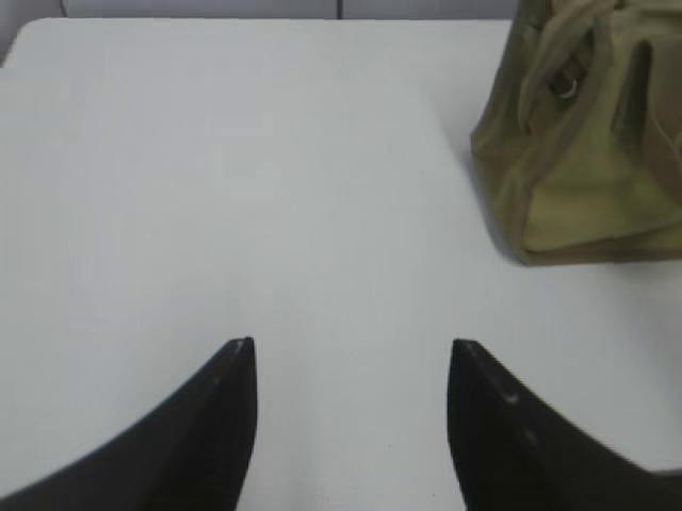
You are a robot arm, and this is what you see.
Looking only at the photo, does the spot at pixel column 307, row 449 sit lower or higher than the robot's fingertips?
lower
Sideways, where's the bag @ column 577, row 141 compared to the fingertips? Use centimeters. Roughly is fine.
16 cm to the right
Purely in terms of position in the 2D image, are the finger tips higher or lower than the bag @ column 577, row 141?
lower
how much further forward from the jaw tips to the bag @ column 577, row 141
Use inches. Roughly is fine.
10 in
